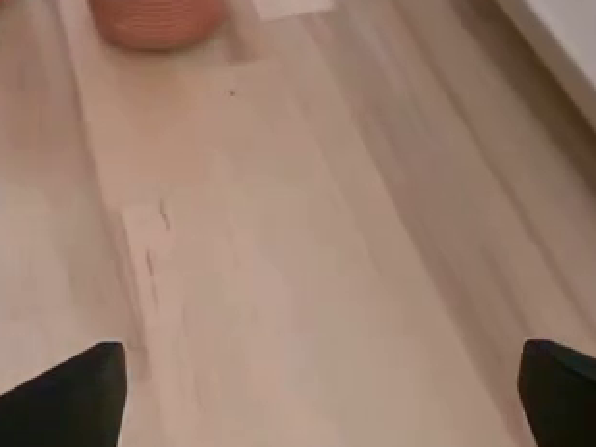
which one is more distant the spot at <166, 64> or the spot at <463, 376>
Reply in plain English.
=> The spot at <166, 64>, it's more distant.
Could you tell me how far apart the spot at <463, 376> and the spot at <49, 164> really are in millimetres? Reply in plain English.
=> The distance is about 183mm.
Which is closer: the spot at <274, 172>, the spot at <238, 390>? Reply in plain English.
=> The spot at <238, 390> sits closer.
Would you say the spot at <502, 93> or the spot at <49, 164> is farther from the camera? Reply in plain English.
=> The farther one is the spot at <502, 93>.
